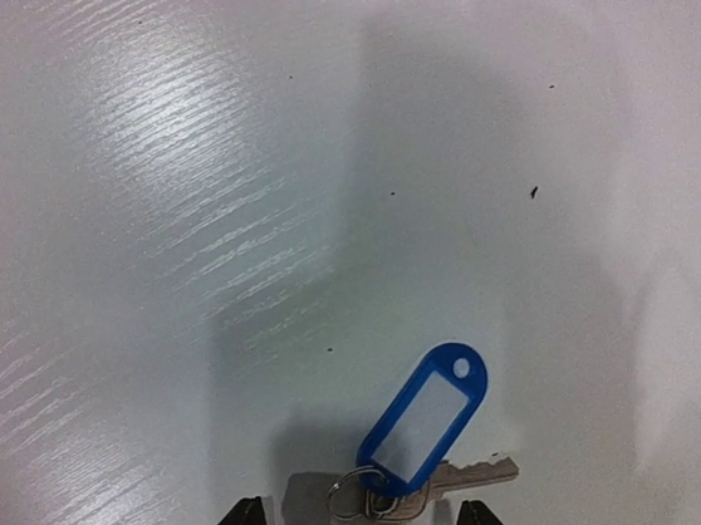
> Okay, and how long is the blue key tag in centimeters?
4.9 cm
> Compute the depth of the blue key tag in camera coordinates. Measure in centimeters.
11.5 cm
